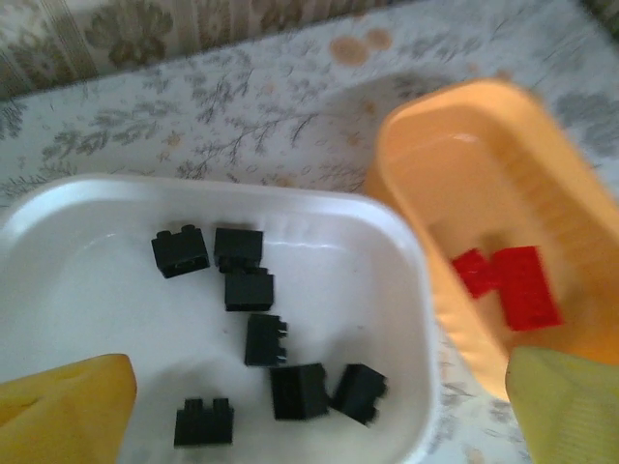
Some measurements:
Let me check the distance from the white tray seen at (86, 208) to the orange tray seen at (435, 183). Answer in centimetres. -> 27.0 cm
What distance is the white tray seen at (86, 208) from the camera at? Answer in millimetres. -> 226 mm
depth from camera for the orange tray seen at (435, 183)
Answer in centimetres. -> 33.3 cm
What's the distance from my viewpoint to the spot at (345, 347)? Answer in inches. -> 10.7 in
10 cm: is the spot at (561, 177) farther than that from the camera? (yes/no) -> yes
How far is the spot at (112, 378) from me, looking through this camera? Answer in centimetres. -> 8.6 cm
